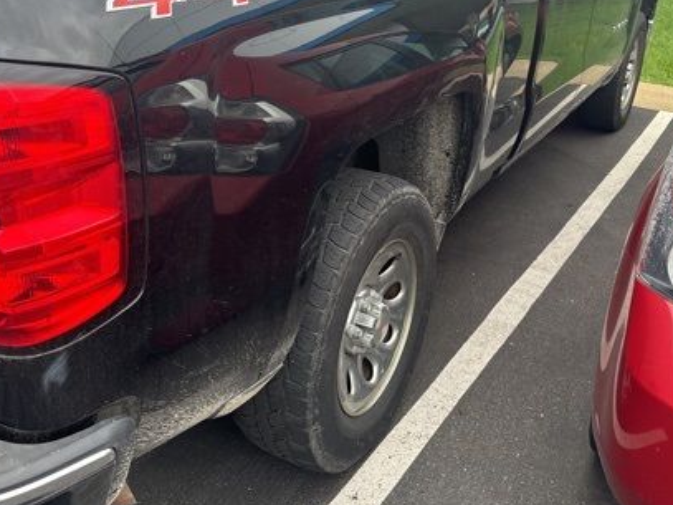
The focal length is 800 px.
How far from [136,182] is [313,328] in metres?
0.78

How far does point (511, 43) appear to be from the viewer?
9.36 ft

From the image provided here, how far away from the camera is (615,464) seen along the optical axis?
1.72 meters

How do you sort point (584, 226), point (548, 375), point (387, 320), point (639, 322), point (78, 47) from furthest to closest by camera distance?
point (584, 226) > point (548, 375) > point (387, 320) > point (639, 322) > point (78, 47)

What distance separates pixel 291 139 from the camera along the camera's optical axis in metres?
1.73

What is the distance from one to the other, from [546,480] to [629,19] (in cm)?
342

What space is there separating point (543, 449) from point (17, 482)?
67.8 inches

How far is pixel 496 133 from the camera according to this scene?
3.02 meters

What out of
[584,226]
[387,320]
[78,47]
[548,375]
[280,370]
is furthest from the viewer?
[584,226]

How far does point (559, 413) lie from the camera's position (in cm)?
275

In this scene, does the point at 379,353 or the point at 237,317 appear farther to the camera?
the point at 379,353

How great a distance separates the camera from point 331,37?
1.81 metres

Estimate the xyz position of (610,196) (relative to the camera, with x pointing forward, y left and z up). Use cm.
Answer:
(469, -161, 33)

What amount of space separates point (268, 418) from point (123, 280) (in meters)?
0.84

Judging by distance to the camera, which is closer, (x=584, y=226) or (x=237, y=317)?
(x=237, y=317)

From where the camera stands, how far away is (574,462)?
253cm

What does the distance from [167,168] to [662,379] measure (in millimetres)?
1029

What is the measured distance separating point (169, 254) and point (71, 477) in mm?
434

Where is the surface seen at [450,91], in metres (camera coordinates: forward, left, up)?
(2.42, -0.35, 0.49)

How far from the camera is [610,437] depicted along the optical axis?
5.70 feet

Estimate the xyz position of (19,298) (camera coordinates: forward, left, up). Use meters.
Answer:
(1.37, 0.55, -0.08)

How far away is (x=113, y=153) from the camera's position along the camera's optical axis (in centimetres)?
135

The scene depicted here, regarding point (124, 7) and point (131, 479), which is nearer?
point (124, 7)
